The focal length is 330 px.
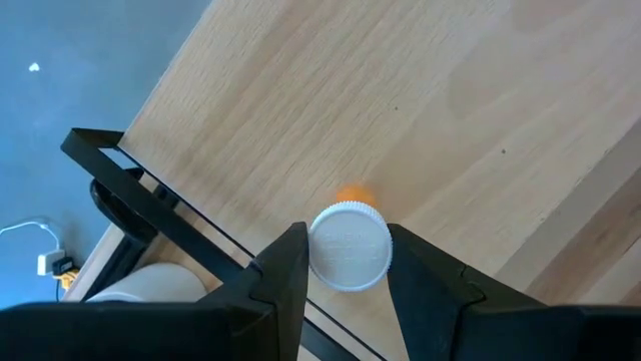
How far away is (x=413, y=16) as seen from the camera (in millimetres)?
153

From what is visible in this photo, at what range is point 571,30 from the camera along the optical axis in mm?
147

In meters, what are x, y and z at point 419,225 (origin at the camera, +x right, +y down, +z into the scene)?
(0.048, 0.021, 0.162)

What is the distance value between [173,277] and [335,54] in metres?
0.266

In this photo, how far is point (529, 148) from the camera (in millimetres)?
154

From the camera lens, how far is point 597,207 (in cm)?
29.3

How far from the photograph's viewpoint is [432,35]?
153 mm

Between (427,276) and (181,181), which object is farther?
(181,181)

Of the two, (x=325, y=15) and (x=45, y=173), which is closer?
(x=325, y=15)

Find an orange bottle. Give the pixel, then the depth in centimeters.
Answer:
[350, 241], 9.3 centimeters

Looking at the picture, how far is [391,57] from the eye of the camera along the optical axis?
0.510ft

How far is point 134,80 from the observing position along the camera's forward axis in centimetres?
118.2

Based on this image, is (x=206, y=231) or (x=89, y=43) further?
(x=89, y=43)

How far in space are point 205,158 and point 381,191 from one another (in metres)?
0.091

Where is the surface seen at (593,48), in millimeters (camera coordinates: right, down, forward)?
(124, -62, 147)

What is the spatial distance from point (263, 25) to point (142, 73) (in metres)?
1.239

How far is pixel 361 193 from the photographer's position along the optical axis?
16.3 cm

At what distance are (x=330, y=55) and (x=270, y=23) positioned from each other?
0.109 feet
